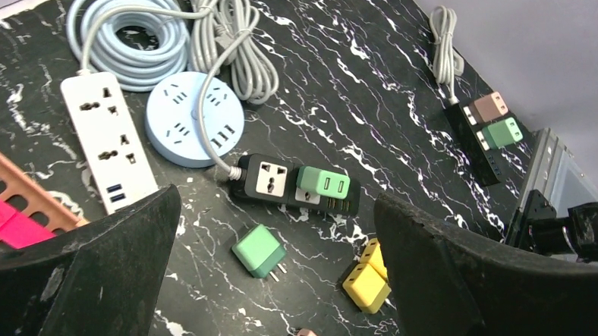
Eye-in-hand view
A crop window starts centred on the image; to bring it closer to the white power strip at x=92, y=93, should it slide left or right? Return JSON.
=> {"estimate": "left"}
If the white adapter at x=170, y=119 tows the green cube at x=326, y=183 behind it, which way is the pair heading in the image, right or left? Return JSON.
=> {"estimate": "left"}
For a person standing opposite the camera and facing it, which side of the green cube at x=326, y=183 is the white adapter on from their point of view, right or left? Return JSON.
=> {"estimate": "right"}
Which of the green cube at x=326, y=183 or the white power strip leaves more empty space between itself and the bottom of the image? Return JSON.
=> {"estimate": "the white power strip"}
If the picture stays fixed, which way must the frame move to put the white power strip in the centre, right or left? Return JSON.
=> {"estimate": "left"}
